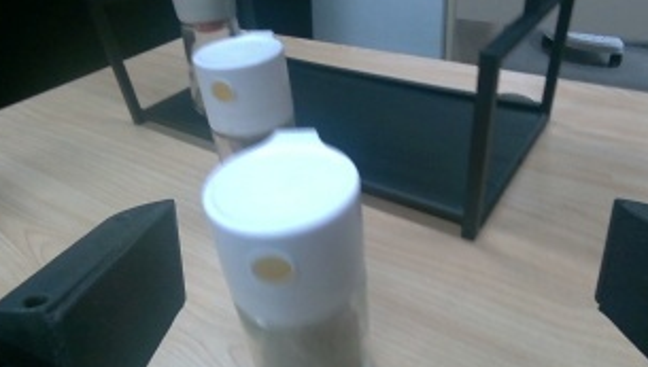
### What distance separates point (x=415, y=18) from the camera?
[A] 189.9 cm
[B] 363.6 cm
[A] 189.9 cm

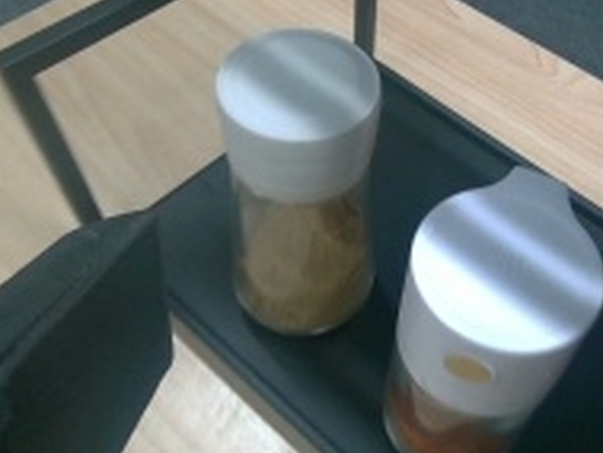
### What distance separates point (x=467, y=352) from the camera?
[A] 90.3 cm
[B] 23.4 cm
[C] 11.9 cm
[D] 45.9 cm
[B] 23.4 cm

